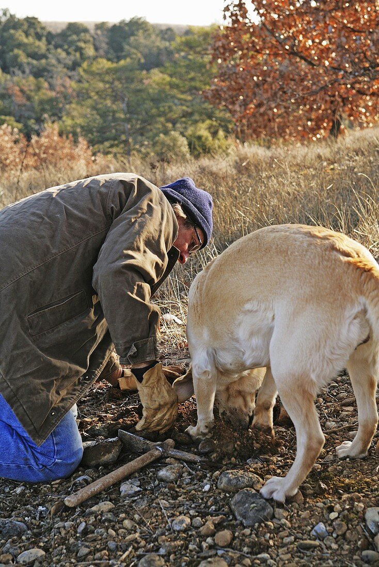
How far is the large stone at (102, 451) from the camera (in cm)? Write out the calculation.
Endpoints: (82, 456), (121, 450)
Actual size ≈ 21.5 cm
Apparent size = √((121 - 82)² + (456 - 450)²) = 39 px
Focal length ≈ 510 px
Depth = focal length × actual size / apparent size = 510 × 21.5 / 39 = 281.2 cm
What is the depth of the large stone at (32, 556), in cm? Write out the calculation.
Endpoints: (16, 561), (44, 552)
Actual size ≈ 12.1 cm
Apparent size = √((44 - 16)² + (561 - 552)²) = 29 px
Depth = focal length × actual size / apparent size = 510 × 12.1 / 29 = 212.8 cm
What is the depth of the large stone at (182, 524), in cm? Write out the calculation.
Endpoints: (171, 523), (190, 523)
Actual size ≈ 8.5 cm
Apparent size = 190 - 171 = 19 px
Depth = focal length × actual size / apparent size = 510 × 8.5 / 19 = 228.2 cm
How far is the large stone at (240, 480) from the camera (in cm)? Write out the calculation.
Endpoints: (217, 481), (263, 481)
Actual size ≈ 21.5 cm
Apparent size = 263 - 217 = 46 px
Depth = focal length × actual size / apparent size = 510 × 21.5 / 46 = 238.4 cm
